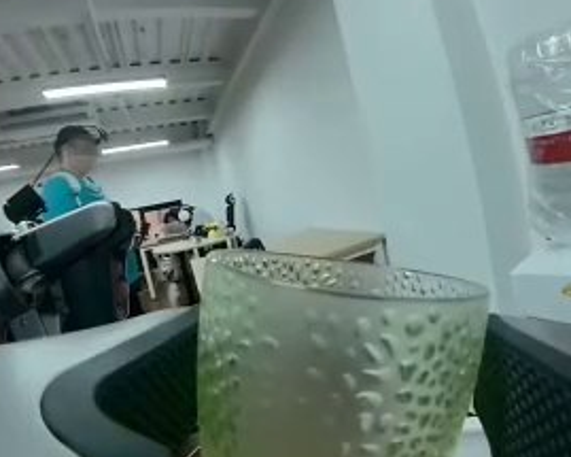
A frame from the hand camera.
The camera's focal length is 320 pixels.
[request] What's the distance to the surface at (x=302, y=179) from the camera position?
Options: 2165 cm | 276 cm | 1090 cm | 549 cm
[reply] 276 cm
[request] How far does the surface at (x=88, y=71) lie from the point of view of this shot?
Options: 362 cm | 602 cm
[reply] 362 cm
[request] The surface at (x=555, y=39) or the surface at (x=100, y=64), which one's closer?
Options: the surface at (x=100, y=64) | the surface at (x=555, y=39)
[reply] the surface at (x=555, y=39)
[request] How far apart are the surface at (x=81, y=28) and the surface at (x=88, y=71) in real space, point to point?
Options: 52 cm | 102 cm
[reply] 102 cm
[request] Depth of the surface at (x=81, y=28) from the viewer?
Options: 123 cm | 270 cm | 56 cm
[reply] 270 cm
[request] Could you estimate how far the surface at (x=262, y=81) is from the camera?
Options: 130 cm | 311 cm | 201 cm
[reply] 311 cm
